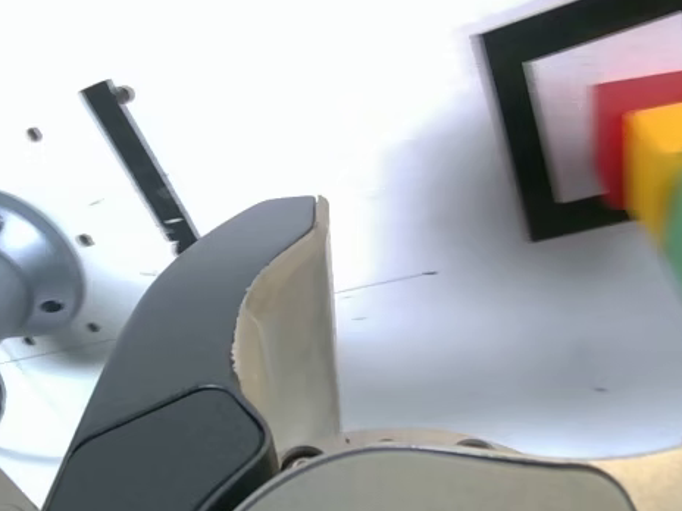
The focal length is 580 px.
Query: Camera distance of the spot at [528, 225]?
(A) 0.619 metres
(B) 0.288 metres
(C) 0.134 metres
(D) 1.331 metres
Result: (B) 0.288 metres
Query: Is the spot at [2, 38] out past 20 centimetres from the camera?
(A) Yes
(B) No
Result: (A) Yes
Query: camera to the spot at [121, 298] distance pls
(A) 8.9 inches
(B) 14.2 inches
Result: (B) 14.2 inches
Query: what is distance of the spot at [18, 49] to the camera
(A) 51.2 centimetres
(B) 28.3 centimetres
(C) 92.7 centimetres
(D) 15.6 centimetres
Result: (B) 28.3 centimetres
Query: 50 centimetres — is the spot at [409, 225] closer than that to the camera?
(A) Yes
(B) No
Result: (A) Yes
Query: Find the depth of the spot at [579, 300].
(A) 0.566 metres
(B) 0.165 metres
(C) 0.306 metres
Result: (C) 0.306 metres
